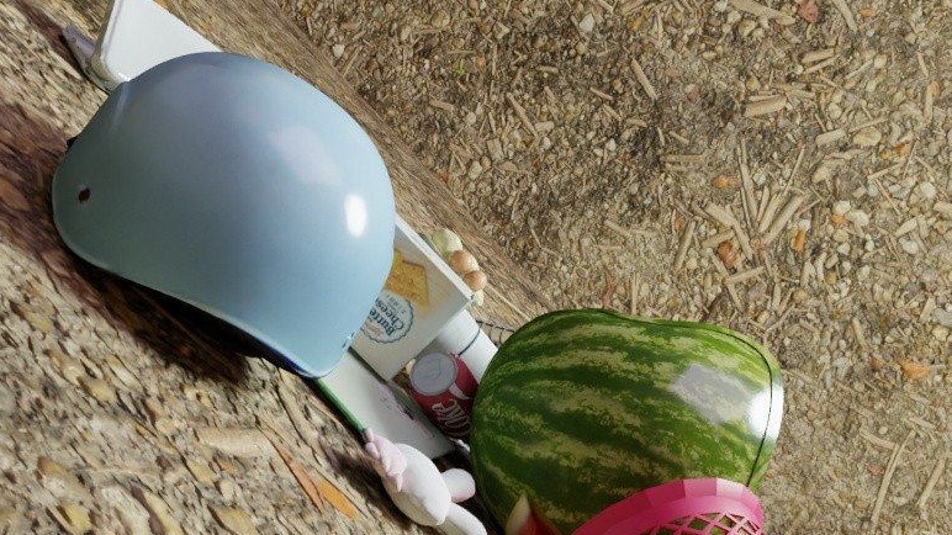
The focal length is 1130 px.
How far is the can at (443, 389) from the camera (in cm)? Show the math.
Endpoints: (446, 351), (446, 435)
Real span ≈ 7.5 cm
Apparent span = 435 - 351 = 84 px
Distance = focal length × real span / apparent span = 1130 × 7.5 / 84 = 100.9 cm
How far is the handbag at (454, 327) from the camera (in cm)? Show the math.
Endpoints: (450, 231), (453, 352)
Real span ≈ 12.6 cm
Apparent span = √((453 - 450)² + (352 - 231)²) = 121 px
Distance = focal length × real span / apparent span = 1130 × 12.6 / 121 = 117.7 cm
